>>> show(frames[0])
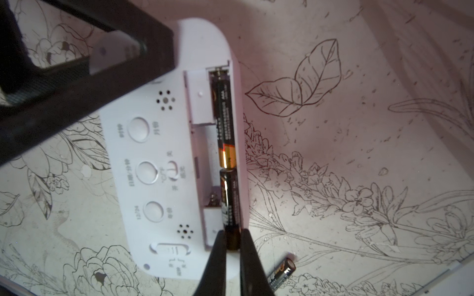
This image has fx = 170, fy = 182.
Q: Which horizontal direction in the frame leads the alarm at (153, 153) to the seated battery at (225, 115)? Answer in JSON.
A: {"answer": "right"}
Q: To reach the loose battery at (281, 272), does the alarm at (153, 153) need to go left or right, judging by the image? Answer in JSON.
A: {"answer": "right"}
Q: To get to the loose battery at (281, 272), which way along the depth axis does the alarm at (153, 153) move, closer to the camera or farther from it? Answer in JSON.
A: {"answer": "farther"}
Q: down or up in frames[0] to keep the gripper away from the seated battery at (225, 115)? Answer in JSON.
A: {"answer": "down"}
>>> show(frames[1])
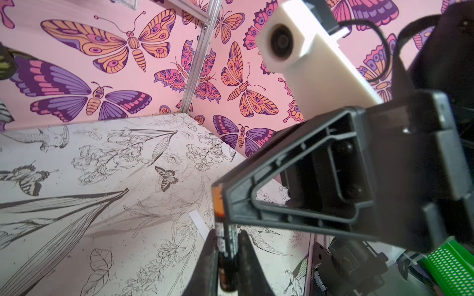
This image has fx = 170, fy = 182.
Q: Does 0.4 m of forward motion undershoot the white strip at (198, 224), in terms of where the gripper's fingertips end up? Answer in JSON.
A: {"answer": false}
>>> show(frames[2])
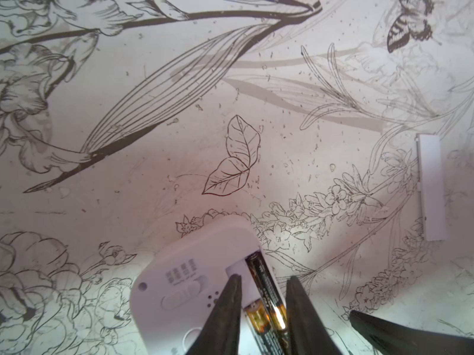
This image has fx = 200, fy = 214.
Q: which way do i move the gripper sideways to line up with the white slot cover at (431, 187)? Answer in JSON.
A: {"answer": "right"}
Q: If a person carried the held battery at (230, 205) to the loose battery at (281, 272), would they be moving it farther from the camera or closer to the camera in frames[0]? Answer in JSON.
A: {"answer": "farther"}
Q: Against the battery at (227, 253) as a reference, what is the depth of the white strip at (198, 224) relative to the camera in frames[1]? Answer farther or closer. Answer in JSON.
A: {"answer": "farther"}
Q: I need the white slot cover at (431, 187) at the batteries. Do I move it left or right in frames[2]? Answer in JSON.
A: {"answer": "left"}
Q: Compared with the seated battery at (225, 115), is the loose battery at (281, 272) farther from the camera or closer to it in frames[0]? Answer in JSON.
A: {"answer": "farther"}
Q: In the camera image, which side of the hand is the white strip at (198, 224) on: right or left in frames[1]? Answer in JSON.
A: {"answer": "left"}
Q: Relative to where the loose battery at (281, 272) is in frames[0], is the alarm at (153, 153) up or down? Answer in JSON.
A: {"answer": "up"}
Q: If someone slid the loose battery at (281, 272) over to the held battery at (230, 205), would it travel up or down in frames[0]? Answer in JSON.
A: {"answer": "up"}
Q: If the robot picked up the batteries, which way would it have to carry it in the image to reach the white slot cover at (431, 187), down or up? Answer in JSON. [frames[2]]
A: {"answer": "up"}
